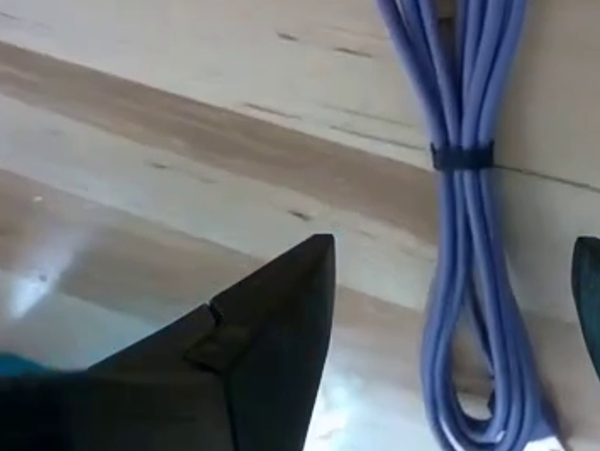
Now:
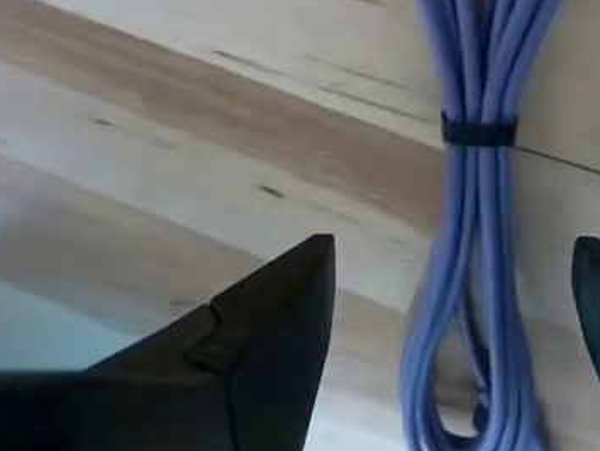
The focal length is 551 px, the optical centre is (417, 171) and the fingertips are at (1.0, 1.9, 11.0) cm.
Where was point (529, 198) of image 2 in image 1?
[513, 208]
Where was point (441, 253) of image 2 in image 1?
[442, 260]
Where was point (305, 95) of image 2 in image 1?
[322, 135]
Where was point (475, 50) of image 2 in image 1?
[451, 87]
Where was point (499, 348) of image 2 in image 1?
[499, 342]
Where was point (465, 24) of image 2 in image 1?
[440, 67]
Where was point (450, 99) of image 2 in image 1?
[434, 129]
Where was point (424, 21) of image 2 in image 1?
[406, 67]
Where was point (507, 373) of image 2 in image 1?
[509, 364]
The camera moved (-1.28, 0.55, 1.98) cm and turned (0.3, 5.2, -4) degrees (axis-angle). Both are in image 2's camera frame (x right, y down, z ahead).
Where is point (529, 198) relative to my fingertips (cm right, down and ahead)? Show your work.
Match in image 1: (513, 208)
Lens distortion: small
Corrected for the turn = (513, 208) rotated by (-0.3, -5.2, 4) degrees = (459, 215)
Shift in x = 459 - 529 = -70 px
Pixels from centre = 459 - 417 = 42 px
Depth = (focal length · move right - pixels from centre · move ahead) / shift = (551 · (-1.28) - 42 · 1.98) / (-70) = (-705.28 - 83.16) / (-70) = -788.44 / (-70) = 11.3 cm
Right of the camera = (x - centre x) · depth / focal length = (529 - 417) · 11.3 / 551 = 2.3 cm
Down from the camera = (y - centre y) · depth / focal length = (198 - 171) · 11.3 / 551 = 0.6 cm
Offset = (right, down, depth) - fingertips = (2.3, 0.6, 11.3) - (1.0, 1.9, 11.0) = (1.3, -1.3, 0.3) cm
Would the fingertips close on that exact spot? maybe
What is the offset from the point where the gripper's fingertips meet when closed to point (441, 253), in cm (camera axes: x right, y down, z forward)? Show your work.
Match in image 1: (442, 260)
Lens distortion: small
Corrected for the turn = (442, 260) rotated by (-0.3, -5.2, 4) degrees = (386, 263)
Shift in x = 386 - 441 = -55 px
Pixels from centre = 386 - 417 = -31 px
Depth = (focal length · move right - pixels from centre · move ahead) / shift = (551 · (-1.28) - (-31) · 1.98) / (-55) = (-705.28 - (-61.38)) / (-55) = -643.9 / (-55) = 11.7 cm
Right of the camera = (x - centre x) · depth / focal length = (441 - 417) · 11.7 / 551 = 0.5 cm
Down from the camera = (y - centre y) · depth / focal length = (253 - 171) · 11.7 / 551 = 1.7 cm
Offset = (right, down, depth) - fingertips = (0.5, 1.7, 11.7) - (1.0, 1.9, 11.0) = (-0.5, -0.2, 0.7) cm
Would the fingertips close on that exact spot? maybe
